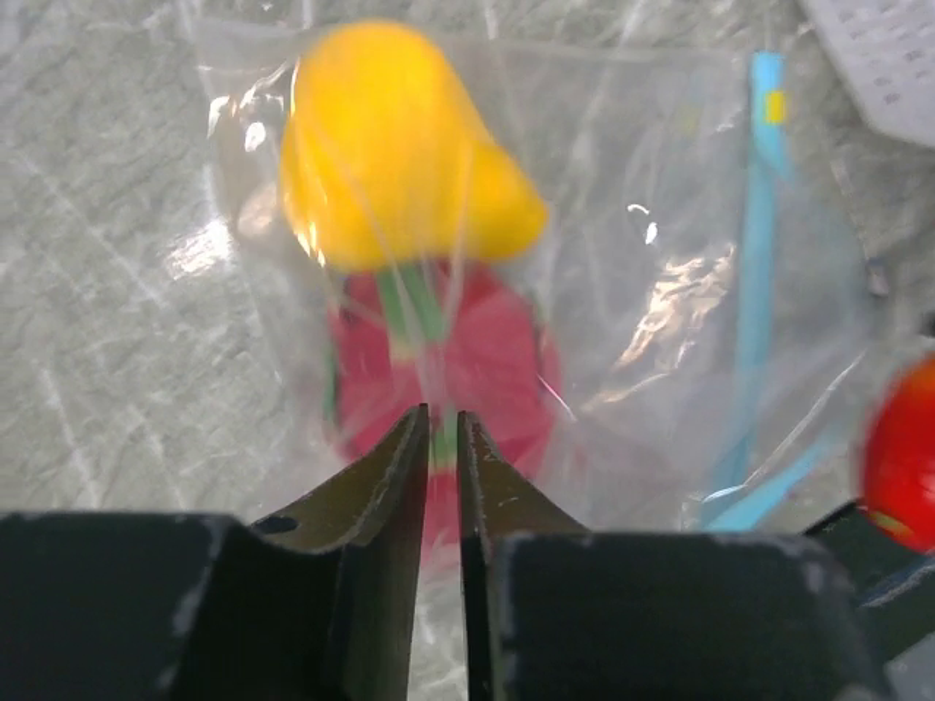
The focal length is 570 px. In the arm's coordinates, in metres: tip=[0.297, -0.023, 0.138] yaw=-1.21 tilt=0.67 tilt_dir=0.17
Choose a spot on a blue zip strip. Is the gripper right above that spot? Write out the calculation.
Blue zip strip: pixel (757, 278)
Spot straight below the gripper: (415, 331)
Error right in the image ≈ 0.178 m
Error up in the image ≈ 0.025 m
Image right, in the arm's axes = (cos(yaw), sin(yaw)) = (cos(-1.21), sin(-1.21)) = (0.353, -0.936)
Image up, in the arm's axes = (-sin(yaw), cos(yaw)) = (0.936, 0.353)
Move = error right × image right + error up × image up = 0.178 × (0.353, -0.936) + 0.025 × (0.936, 0.353) = (0.086, -0.158) m
Goal = tip + move = (0.297, -0.023) + (0.086, -0.158) = (0.383, -0.181) m
Distance to move = √(0.086² + (-0.158)²) = 0.180 m
Lined up (within 0.02 m)? 0.180 ≥ 0.02, so no
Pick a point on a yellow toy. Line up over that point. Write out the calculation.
Yellow toy: pixel (395, 146)
Spot straight below the gripper: (415, 331)
Error right in the image ≈ -0.009 m
Error up in the image ≈ 0.079 m
Image right, in the arm's axes = (cos(yaw), sin(yaw)) = (cos(-1.21), sin(-1.21)) = (0.353, -0.936)
Image up, in the arm's axes = (-sin(yaw), cos(yaw)) = (0.936, 0.353)
Move = error right × image right + error up × image up = -0.009 × (0.353, -0.936) + 0.079 × (0.936, 0.353) = (0.071, 0.036) m
Goal = tip + move = (0.297, -0.023) + (0.071, 0.036) = (0.368, 0.013) m
Distance to move = √(0.071² + 0.036²) = 0.080 m
Lined up to begin with (within 0.02 m)? 0.080 ≥ 0.02, so no
